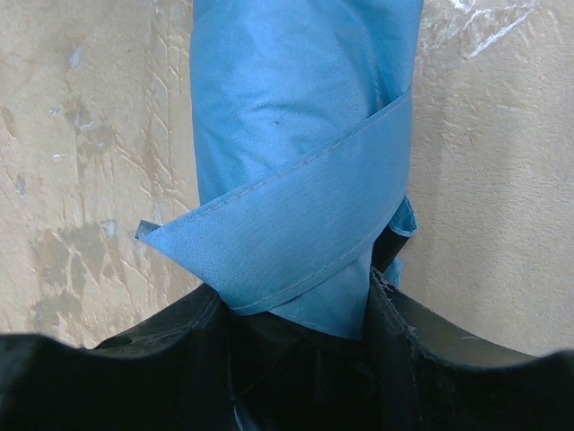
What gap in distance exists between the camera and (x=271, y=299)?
0.326 feet

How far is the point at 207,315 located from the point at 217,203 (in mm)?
30

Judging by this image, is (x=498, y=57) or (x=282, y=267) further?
(x=498, y=57)

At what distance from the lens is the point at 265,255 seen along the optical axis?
9.6cm

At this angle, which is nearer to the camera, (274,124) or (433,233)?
(274,124)

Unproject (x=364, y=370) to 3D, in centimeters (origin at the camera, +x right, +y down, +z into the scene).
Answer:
(2.1, 4.3, 10.6)

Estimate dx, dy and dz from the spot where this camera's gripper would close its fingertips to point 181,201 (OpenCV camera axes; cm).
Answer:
(-5.0, -3.4, 2.2)

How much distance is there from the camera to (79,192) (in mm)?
186

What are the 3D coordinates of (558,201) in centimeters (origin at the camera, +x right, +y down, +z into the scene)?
(9.1, -0.5, 12.5)

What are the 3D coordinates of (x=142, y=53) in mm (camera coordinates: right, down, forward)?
(-60, -67, 164)

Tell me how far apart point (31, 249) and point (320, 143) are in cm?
17.7

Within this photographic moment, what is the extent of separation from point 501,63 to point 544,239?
0.199 feet

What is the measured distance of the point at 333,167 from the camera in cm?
9.4

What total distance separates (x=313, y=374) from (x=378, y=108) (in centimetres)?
7.3

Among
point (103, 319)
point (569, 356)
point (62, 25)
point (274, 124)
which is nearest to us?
point (569, 356)

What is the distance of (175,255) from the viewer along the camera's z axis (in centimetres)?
10.0

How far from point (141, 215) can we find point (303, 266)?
0.106m

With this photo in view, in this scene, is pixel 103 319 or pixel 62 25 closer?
pixel 62 25

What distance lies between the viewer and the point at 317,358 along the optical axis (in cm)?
10.4

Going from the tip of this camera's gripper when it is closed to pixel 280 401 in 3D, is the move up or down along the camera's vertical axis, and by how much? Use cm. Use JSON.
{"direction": "down", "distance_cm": 2.4}

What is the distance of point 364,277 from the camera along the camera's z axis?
107 mm

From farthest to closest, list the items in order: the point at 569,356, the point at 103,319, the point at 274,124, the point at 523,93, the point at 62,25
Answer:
1. the point at 103,319
2. the point at 62,25
3. the point at 523,93
4. the point at 274,124
5. the point at 569,356

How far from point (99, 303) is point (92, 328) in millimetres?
15

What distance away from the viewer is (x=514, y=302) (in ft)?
0.441

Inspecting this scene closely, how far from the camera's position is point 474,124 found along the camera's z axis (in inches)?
5.10

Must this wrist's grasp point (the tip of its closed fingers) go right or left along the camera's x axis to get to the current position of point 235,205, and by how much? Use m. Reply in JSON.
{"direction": "left", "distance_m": 0.018}

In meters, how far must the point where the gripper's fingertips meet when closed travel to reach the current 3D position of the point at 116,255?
0.094
